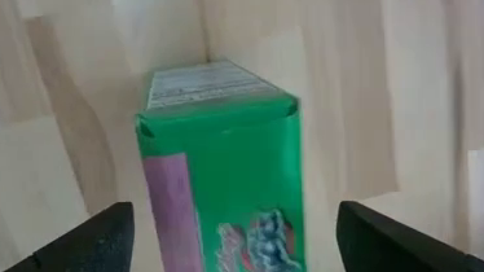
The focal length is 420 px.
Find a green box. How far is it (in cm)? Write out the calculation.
Pixel: (218, 121)
Edge pixels: (155, 220), (300, 195)
Span in the image = √((300 − 155)² + (220 − 195)²) = 147 px
True span ≈ 3.7 cm
Distance from the camera = focal length × true span / span in the image = 420 × 3.7 / 147 = 10.6 cm
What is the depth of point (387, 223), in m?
0.09
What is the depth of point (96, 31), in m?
0.21
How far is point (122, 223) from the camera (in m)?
0.09
